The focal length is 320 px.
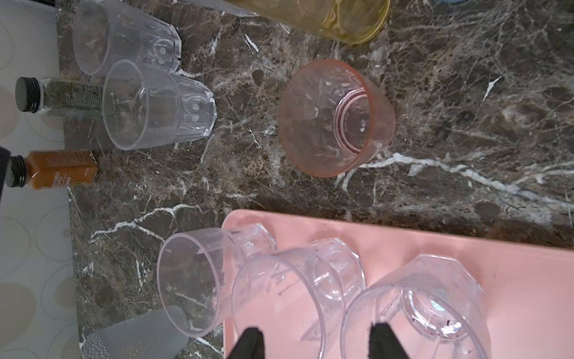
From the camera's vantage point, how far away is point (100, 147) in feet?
1.828

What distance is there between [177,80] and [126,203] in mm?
255

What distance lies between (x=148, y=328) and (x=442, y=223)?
14.25 inches

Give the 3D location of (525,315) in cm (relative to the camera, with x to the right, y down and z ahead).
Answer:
(16.6, 8.8, 21.2)

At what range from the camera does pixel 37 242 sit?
664 mm

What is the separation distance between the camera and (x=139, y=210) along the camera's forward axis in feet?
1.645

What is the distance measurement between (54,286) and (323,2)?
750mm

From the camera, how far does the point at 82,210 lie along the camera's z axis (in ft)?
2.009

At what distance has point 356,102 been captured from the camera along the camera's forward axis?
27.4cm

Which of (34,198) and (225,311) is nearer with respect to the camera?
(225,311)

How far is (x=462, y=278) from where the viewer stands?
0.720 feet

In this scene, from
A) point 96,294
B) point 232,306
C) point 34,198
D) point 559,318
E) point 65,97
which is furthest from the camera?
point 34,198

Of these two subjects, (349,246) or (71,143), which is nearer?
(349,246)

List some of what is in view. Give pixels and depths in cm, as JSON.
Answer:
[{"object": "green bottle", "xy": [59, 97], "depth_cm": 46.1}, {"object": "orange bottle", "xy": [59, 171], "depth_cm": 52.1}]

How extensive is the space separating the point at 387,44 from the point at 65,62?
1.989 ft

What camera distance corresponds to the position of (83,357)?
1.350 feet

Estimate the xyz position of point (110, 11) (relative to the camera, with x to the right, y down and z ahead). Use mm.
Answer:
(-180, -163, 340)

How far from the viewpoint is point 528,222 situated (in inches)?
8.18
